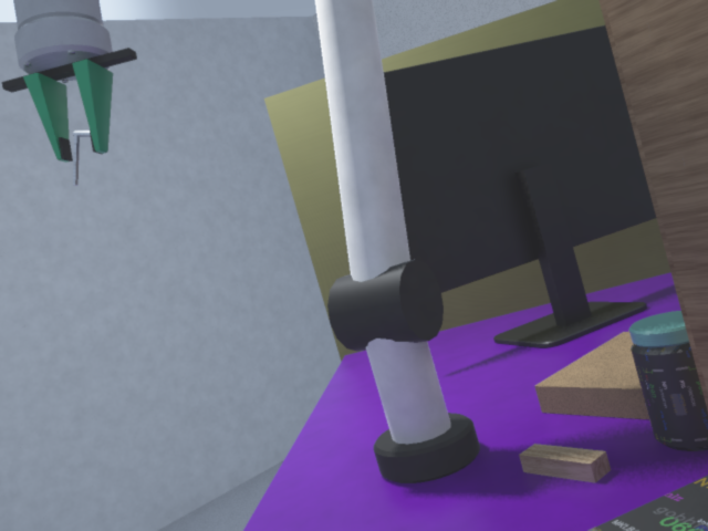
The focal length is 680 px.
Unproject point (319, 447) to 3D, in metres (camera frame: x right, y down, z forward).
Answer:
(-0.047, 0.244, 0.903)

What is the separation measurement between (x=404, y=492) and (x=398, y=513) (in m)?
0.045

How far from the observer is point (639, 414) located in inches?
27.70

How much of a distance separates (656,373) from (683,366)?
2.3cm

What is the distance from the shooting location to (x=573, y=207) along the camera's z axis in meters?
1.195

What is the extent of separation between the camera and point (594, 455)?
610 mm

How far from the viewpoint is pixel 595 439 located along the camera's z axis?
68.6 cm

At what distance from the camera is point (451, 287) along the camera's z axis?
1.098 m

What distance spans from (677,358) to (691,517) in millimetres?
234

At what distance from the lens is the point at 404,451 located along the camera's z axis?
699mm

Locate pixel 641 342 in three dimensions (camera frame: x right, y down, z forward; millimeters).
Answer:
(256, 69, 614)

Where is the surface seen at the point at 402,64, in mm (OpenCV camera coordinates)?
(100, -417, 1408)

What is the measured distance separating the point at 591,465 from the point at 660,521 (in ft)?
0.700

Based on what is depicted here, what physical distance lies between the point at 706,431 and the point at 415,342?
27.3 cm

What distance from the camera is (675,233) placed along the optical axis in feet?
1.621

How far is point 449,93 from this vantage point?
1.113m

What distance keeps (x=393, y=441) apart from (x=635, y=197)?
0.760 metres

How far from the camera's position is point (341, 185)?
746 millimetres
